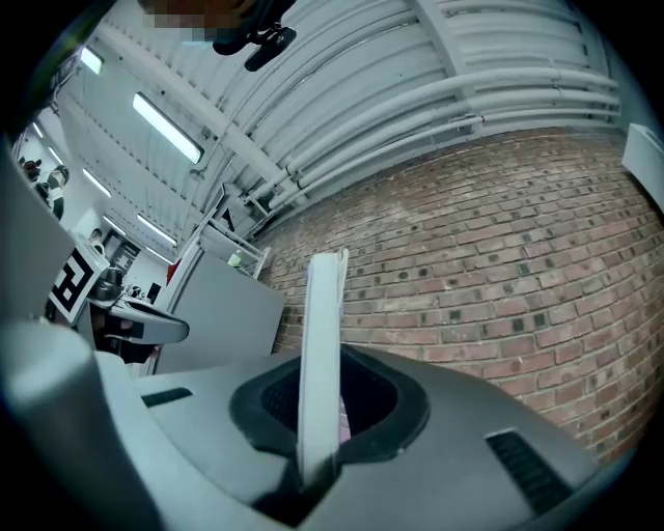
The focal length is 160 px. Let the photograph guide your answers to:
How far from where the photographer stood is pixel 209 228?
40.62 inches

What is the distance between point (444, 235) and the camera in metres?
0.585

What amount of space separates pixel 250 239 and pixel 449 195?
2427 mm

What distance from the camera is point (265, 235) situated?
202.0 centimetres

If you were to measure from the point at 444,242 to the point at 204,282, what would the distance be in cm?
99.7

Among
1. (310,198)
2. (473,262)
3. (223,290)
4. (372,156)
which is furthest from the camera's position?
(310,198)

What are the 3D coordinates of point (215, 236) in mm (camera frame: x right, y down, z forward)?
(-986, -229, 1098)

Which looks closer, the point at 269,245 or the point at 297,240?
the point at 297,240

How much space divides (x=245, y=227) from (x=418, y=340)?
7.854ft

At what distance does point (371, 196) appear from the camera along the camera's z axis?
1042 mm

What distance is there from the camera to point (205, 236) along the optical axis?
3.522 ft

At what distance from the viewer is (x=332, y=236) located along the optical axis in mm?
1051

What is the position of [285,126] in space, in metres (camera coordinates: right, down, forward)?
(-0.498, -1.402, 1.240)

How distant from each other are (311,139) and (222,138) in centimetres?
94.8

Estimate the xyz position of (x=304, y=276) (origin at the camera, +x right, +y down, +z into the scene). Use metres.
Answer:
(-0.198, 0.075, 0.998)

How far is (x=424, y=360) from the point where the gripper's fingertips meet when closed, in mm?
489

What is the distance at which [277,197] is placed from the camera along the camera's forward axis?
153.5cm

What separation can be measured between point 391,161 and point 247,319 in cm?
154.2

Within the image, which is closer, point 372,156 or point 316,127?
point 372,156

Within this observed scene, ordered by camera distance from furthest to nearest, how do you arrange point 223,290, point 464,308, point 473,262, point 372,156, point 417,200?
point 372,156 > point 417,200 > point 223,290 > point 473,262 > point 464,308

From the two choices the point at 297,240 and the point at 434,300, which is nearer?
the point at 434,300

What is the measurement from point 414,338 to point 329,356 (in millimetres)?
514

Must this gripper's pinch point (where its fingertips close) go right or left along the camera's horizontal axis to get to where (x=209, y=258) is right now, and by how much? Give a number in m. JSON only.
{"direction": "left", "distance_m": 0.525}

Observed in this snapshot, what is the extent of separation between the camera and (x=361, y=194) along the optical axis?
3.739ft

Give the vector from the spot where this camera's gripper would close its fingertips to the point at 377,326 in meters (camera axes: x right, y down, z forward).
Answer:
(0.167, 0.182, 0.460)

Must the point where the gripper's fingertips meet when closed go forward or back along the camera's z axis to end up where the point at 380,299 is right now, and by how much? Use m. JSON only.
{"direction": "forward", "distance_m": 0.513}

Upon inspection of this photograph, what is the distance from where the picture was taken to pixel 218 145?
1220 millimetres
